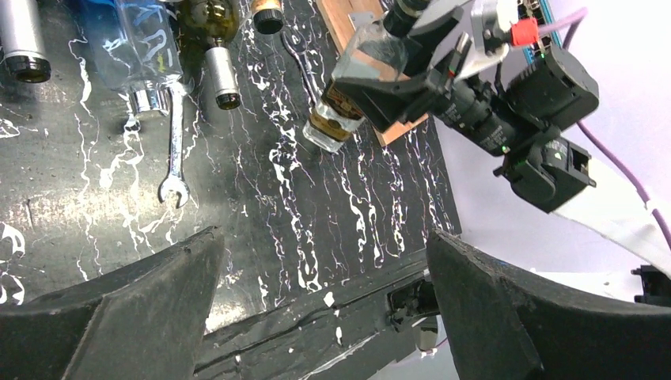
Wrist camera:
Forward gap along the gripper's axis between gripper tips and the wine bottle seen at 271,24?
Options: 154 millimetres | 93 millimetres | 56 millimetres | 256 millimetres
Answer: 256 millimetres
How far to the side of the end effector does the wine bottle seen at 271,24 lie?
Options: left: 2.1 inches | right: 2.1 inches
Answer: left: 2.1 inches
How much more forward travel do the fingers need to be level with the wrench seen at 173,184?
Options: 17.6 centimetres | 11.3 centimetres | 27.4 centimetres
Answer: 17.6 centimetres
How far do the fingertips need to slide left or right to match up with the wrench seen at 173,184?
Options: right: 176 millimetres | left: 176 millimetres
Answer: left: 176 millimetres
